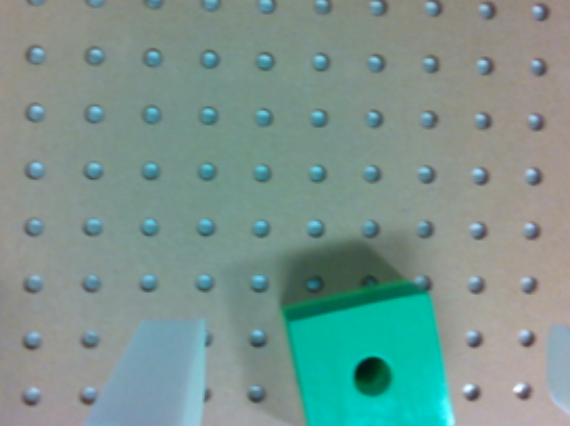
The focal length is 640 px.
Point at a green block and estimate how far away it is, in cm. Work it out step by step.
Position in the image: (366, 353)
Endpoints: (300, 378), (439, 350)
Span in pixels = sqrt((439 - 300)^2 + (378 - 350)^2) = 142 px
Actual span ≈ 5.9 cm
Distance from the camera = focal length * actual span / span in pixels = 640 * 5.9 / 142 = 26.6 cm
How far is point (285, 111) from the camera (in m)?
0.290
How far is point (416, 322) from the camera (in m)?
0.266
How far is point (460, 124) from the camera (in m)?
0.296
